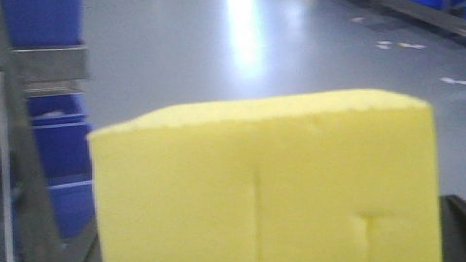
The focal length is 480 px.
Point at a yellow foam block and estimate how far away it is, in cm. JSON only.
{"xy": [266, 222], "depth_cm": 8.0}
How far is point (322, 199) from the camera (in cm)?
8.1
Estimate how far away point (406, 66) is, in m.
2.818
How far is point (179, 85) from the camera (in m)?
2.554
